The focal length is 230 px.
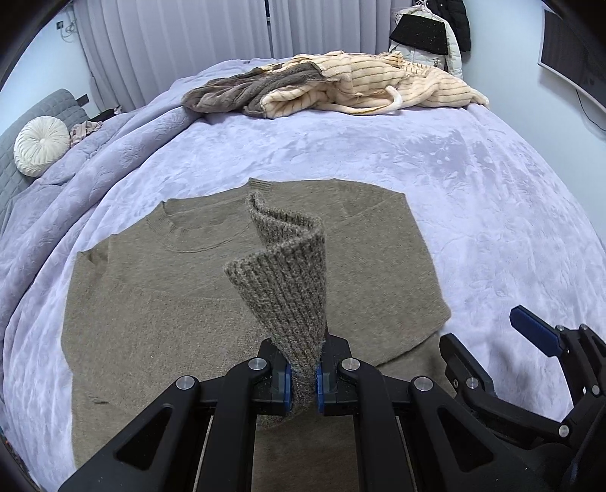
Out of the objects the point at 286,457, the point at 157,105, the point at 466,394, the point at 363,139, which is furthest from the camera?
the point at 157,105

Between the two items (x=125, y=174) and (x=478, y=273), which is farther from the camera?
(x=125, y=174)

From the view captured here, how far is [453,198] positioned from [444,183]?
1.12 inches

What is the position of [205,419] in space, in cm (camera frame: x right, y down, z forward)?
(-3.4, 5.6, 6.1)

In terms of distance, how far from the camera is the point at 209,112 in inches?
19.63

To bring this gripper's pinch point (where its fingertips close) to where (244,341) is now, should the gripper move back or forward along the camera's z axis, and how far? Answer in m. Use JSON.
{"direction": "forward", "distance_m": 0.048}

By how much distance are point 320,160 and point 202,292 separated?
0.738 feet

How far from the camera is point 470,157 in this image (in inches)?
11.93

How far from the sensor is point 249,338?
0.181 metres

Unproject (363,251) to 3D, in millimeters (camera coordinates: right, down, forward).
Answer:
(55, -7, 216)

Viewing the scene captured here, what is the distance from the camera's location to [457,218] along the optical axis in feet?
0.786

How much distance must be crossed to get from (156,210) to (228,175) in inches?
4.62

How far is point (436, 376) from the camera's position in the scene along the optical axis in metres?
0.142

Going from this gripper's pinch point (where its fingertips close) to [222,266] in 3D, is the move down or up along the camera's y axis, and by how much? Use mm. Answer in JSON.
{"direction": "up", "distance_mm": 27}

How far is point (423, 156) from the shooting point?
0.993 ft

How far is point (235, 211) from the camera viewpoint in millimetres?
268

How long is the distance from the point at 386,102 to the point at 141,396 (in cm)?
62.3

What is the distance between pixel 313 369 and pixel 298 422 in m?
0.099

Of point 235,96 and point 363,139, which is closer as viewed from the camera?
point 363,139

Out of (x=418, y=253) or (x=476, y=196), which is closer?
(x=418, y=253)

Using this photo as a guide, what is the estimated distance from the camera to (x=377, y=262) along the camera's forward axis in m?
0.207

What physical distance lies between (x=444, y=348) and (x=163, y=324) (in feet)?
0.782

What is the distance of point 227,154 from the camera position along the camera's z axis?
350mm

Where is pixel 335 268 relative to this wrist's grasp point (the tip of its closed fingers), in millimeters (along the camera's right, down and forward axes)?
(27, -26, 79)

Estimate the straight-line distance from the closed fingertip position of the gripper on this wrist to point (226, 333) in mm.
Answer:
90

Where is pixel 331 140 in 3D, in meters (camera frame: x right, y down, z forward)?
(0.040, -0.175, 0.316)

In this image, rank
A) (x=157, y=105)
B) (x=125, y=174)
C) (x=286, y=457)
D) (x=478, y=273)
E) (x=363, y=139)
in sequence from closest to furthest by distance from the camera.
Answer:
1. (x=286, y=457)
2. (x=478, y=273)
3. (x=363, y=139)
4. (x=125, y=174)
5. (x=157, y=105)
